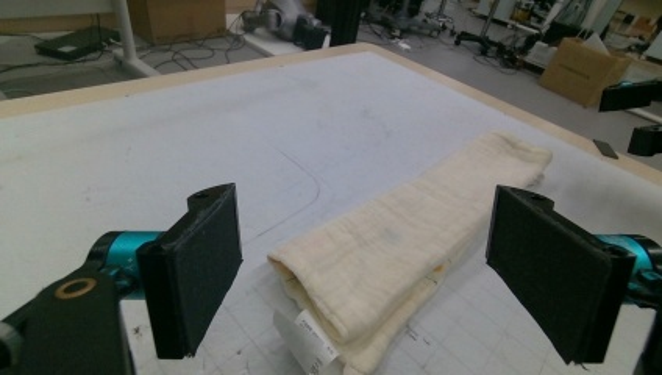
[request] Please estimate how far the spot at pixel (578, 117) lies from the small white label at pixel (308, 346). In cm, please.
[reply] around 297.2 cm
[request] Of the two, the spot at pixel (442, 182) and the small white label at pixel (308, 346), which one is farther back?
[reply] the spot at pixel (442, 182)
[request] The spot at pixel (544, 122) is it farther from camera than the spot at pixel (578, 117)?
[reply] no
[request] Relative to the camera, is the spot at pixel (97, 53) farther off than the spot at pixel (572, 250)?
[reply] yes
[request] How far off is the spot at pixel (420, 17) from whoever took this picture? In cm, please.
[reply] around 334.9 cm
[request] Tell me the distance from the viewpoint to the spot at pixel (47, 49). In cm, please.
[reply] around 171.3 cm
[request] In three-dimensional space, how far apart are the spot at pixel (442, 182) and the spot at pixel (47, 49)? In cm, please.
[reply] around 221.3 cm
